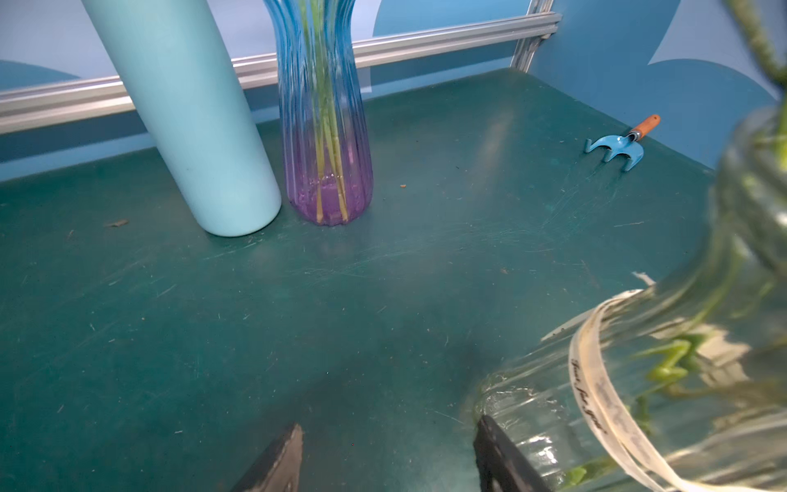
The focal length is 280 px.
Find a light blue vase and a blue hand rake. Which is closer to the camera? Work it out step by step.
Light blue vase: at (191, 127), depth ≈ 22.2 cm
Blue hand rake: at (617, 145), depth ≈ 44.9 cm
Compare the depths: 22.2 < 44.9
Answer: light blue vase
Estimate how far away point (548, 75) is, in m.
0.62
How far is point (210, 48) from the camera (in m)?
0.20
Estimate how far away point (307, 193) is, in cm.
29.5
